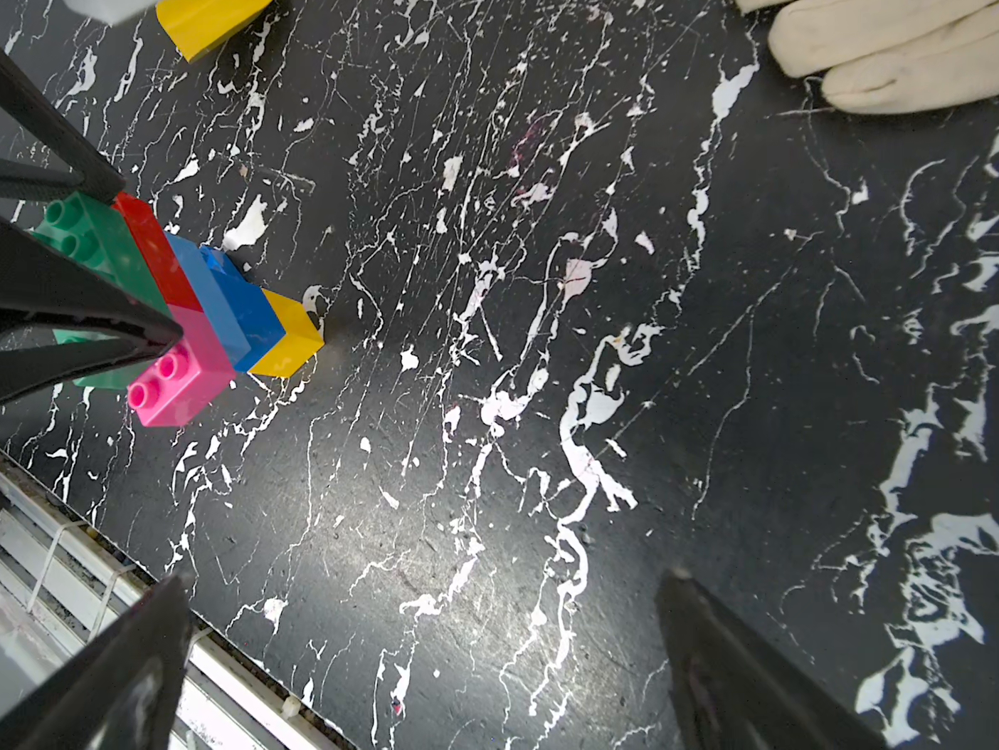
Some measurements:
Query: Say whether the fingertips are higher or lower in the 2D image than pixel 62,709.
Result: The fingertips are higher in the 2D image.
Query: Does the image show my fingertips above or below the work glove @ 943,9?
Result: The fingertips appear below the work glove @ 943,9 in the image.
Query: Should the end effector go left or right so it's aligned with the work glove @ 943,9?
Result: In this image, the work glove @ 943,9 sits on the gripper's right.
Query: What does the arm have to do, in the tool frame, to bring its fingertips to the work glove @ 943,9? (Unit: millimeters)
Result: Using the gripper's own axes, the move from the fingertips to the work glove @ 943,9 is 211 mm to the right, 110 mm up and 170 mm forward.
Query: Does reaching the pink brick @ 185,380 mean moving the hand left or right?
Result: The pink brick @ 185,380 is positioned to the gripper's left.
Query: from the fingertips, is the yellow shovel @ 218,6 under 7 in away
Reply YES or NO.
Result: NO
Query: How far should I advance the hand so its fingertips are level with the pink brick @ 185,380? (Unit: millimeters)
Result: The approach depth from the fingertips to the pink brick @ 185,380 is about 86 mm.
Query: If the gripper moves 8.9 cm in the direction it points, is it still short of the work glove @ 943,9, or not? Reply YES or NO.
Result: YES
